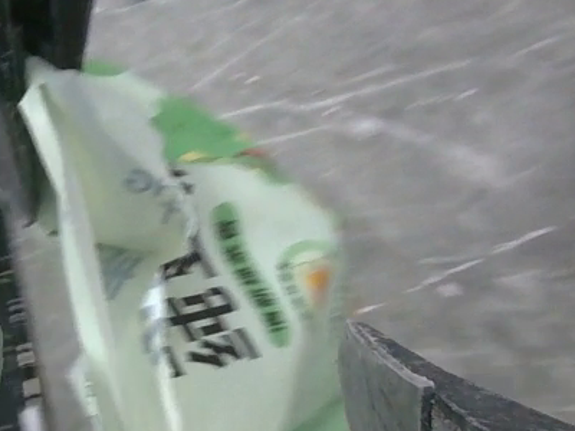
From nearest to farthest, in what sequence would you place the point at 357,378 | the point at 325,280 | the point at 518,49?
1. the point at 357,378
2. the point at 325,280
3. the point at 518,49

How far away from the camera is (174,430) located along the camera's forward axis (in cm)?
16.8

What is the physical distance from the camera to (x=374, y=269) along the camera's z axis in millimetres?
374

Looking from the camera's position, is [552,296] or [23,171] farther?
[552,296]

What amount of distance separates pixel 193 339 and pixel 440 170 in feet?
0.80

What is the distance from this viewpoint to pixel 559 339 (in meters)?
0.34

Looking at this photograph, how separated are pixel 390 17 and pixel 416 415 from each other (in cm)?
39.4

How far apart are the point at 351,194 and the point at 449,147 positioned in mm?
64

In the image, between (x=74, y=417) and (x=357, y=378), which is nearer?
(x=357, y=378)

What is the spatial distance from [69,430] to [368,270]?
0.688 ft

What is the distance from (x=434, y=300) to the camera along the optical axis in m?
0.36

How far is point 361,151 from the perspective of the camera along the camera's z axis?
412 mm

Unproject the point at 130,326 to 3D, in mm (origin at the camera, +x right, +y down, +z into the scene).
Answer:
(-44, 31, 170)

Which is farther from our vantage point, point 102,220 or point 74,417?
point 74,417

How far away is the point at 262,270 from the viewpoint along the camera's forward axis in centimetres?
22.3

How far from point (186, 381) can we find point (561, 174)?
0.904 ft

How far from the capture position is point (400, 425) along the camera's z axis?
10.6 centimetres

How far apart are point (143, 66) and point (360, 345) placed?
0.41m

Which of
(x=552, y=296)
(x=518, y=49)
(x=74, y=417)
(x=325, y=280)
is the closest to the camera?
(x=325, y=280)

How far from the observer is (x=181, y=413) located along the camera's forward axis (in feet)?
0.57

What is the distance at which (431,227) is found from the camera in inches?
14.87

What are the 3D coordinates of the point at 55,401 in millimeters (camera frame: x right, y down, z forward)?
(-150, 121, 381)

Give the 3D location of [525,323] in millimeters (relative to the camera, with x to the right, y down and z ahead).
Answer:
(122, 57, 342)
